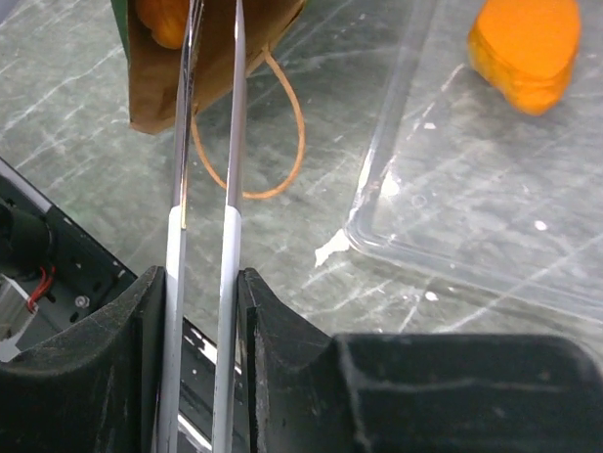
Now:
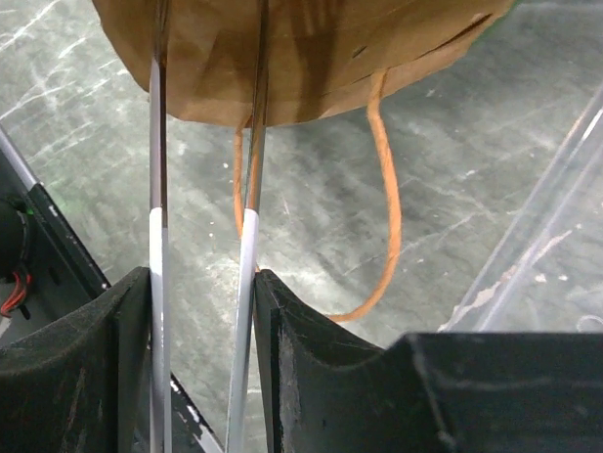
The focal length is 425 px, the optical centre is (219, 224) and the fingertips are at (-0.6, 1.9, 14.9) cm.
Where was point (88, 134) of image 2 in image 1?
[92, 164]
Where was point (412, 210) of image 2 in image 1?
[313, 164]
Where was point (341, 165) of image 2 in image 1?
[267, 148]
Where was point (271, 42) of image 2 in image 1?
[208, 75]
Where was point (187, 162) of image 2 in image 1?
[168, 167]
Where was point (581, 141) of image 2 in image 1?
[388, 111]
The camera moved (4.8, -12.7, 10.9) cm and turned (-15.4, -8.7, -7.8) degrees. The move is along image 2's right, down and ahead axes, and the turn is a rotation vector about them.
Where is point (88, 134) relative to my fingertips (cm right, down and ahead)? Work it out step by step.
Match in image 1: (92, 164)
Lens distortion: small
Corrected for the turn = (92, 164) rotated by (15.4, 8.7, 7.8) degrees = (170, 30)
Disparity in y = 30 − 134 = -104 px
Pixels from centre = 30 − 224 = -194 px
Depth = (focal length × move down − pixels from centre × move ahead) ÷ disparity = (425 × (-12.7) − (-194) × 10.9) ÷ (-104) = (-5397.5 − (-2114.6)) ÷ (-104) = -3282.9 ÷ (-104) = 31.6 cm
Right of the camera = (x − centre x) × depth ÷ focal length = (88 − 219) × 31.6 ÷ 425 = -9.7 cm
Down from the camera = (y − centre y) × depth ÷ focal length = (134 − 224) × 31.6 ÷ 425 = -6.7 cm
Offset = (right, down, depth) − fingertips = (-9.7, -6.7, 31.6) − (-0.6, 1.9, 14.9) = (-9.1, -8.6, 16.7) cm
Would closing now pinch that exact spot? no
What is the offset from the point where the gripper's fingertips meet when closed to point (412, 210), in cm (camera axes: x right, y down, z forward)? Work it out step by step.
Match in image 1: (313, 164)
Lens distortion: small
Corrected for the turn = (313, 164) rotated by (15.4, 8.7, 7.8) degrees = (411, 54)
Disparity in y = 54 − 210 = -156 px
Pixels from centre = 54 − 224 = -170 px
Depth = (focal length × move down − pixels from centre × move ahead) ÷ disparity = (425 × (-12.7) − (-170) × 10.9) ÷ (-156) = (-5397.5 − (-1853)) ÷ (-156) = -3544.5 ÷ (-156) = 22.7 cm
Right of the camera = (x − centre x) × depth ÷ focal length = (412 − 219) × 22.7 ÷ 425 = 10.3 cm
Down from the camera = (y − centre y) × depth ÷ focal length = (210 − 224) × 22.7 ÷ 425 = -0.7 cm
Offset = (right, down, depth) − fingertips = (10.3, -0.7, 22.7) − (-0.6, 1.9, 14.9) = (10.9, -2.6, 7.8) cm
Would closing now pinch that exact spot? no
